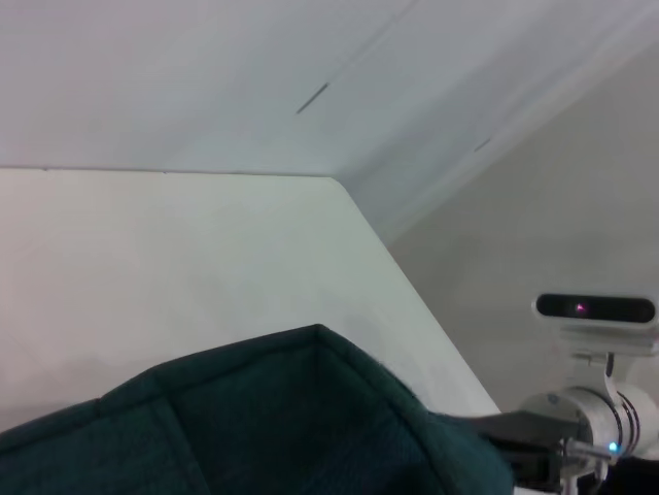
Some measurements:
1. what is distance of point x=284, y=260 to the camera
66.1 centimetres
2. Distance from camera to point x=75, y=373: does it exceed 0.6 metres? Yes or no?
no
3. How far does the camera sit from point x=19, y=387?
35.7 centimetres
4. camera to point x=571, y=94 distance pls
127.3 centimetres
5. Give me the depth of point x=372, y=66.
63.5 centimetres
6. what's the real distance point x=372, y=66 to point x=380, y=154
29.1 centimetres
